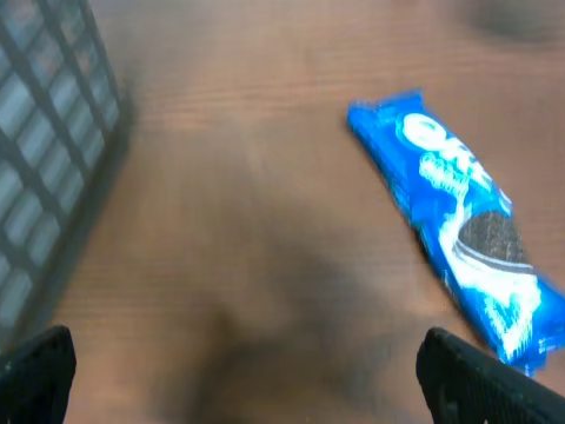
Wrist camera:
The blue Oreo pack — depth?
0.217m
Tell me the width of the blue Oreo pack in the real world.
0.051m
What is the length of the blue Oreo pack at its widest or tallest, whichever is longer?
0.178m
